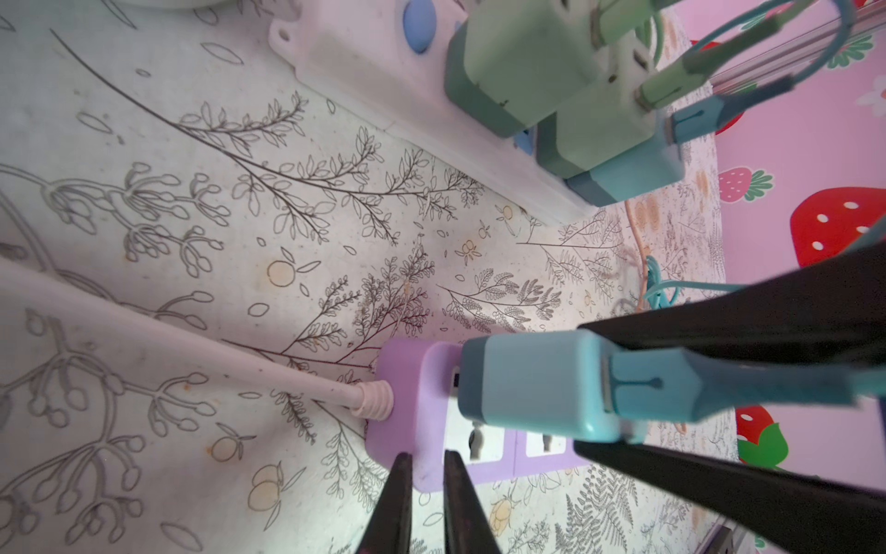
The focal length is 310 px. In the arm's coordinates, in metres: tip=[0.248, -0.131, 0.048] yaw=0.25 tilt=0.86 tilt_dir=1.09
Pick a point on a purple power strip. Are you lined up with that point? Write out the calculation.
Purple power strip: at (413, 384)
Going straight down, the gripper lands at: (432, 462)
Gap right in the image ≈ -0.004 m
Gap up in the image ≈ 0.022 m
Image right, in the arm's axes = (cos(yaw), sin(yaw)) = (cos(0.25), sin(0.25)) = (0.969, 0.247)
Image up, in the arm's axes = (-sin(yaw), cos(yaw)) = (-0.247, 0.969)
Move = gap right × image right + gap up × image up = -0.004 × (0.969, 0.247) + 0.022 × (-0.247, 0.969) = (-0.009, 0.020) m
Goal = tip + move = (0.248, -0.131) + (-0.009, 0.020) = (0.239, -0.111) m
Length of the move = √((-0.009)² + 0.020²) = 0.022 m
Lined up (within 0.02 m)? 0.022 ≥ 0.02, so no
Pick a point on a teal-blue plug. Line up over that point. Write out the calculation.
Teal-blue plug: at (536, 384)
Going straight down, the gripper lands at: (432, 462)
Gap right in the image ≈ 0.010 m
Gap up in the image ≈ 0.025 m
Image right, in the arm's axes = (cos(yaw), sin(yaw)) = (cos(0.25), sin(0.25)) = (0.969, 0.247)
Image up, in the arm's axes = (-sin(yaw), cos(yaw)) = (-0.247, 0.969)
Move = gap right × image right + gap up × image up = 0.010 × (0.969, 0.247) + 0.025 × (-0.247, 0.969) = (0.004, 0.027) m
Goal = tip + move = (0.248, -0.131) + (0.004, 0.027) = (0.252, -0.104) m
Length of the move = √(0.004² + 0.027²) = 0.027 m
Lined up to begin with (within 0.02 m)? 0.027 ≥ 0.02, so no
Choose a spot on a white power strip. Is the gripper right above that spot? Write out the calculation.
White power strip: at (373, 95)
Going straight down, the gripper lands at: (432, 462)
Gap right in the image ≈ -0.015 m
Gap up in the image ≈ 0.118 m
Image right, in the arm's axes = (cos(yaw), sin(yaw)) = (cos(0.25), sin(0.25)) = (0.969, 0.247)
Image up, in the arm's axes = (-sin(yaw), cos(yaw)) = (-0.247, 0.969)
Move = gap right × image right + gap up × image up = -0.015 × (0.969, 0.247) + 0.118 × (-0.247, 0.969) = (-0.044, 0.111) m
Goal = tip + move = (0.248, -0.131) + (-0.044, 0.111) = (0.204, -0.020) m
Length of the move = √((-0.044)² + 0.111²) = 0.119 m
Lined up (within 0.02 m)? 0.119 ≥ 0.02, so no
